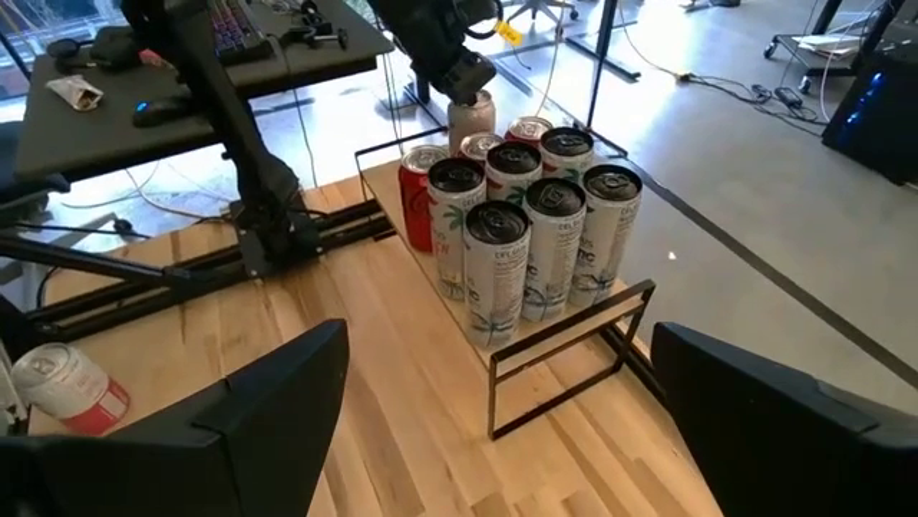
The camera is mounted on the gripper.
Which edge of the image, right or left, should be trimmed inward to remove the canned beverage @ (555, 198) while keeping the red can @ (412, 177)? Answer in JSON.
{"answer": "right"}

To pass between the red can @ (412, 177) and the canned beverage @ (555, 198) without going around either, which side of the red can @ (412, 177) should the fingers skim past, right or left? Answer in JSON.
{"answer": "right"}

